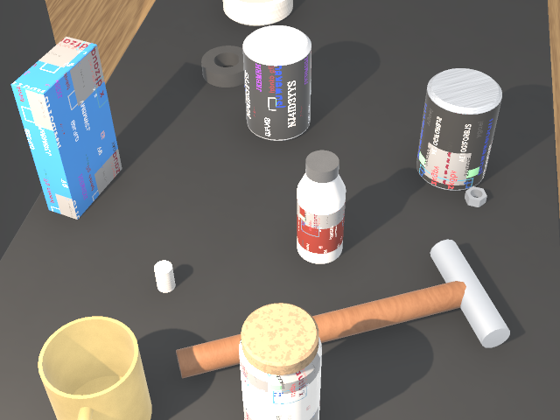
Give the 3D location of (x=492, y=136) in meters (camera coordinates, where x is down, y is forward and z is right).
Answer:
(-0.075, 0.824, 0.216)

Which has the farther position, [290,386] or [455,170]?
[455,170]

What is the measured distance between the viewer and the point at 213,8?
1.13 m

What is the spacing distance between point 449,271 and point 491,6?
1.700 feet

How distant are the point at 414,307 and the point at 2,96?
101.2 cm

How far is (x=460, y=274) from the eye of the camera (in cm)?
74.4

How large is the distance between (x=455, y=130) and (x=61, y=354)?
42.6 cm

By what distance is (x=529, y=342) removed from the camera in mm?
720

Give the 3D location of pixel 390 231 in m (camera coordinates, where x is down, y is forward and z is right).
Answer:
(0.022, 0.819, 0.112)

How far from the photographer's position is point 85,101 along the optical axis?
2.581 feet

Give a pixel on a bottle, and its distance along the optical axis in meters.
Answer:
(320, 209), 0.737 meters

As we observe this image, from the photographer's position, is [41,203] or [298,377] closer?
[298,377]

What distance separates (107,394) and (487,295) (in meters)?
0.35

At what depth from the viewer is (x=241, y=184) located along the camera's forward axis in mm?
872

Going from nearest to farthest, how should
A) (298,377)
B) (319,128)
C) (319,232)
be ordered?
(298,377) → (319,232) → (319,128)

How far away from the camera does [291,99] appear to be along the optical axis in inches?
34.64

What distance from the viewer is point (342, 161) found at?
0.90 m

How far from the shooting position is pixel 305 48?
2.817 ft
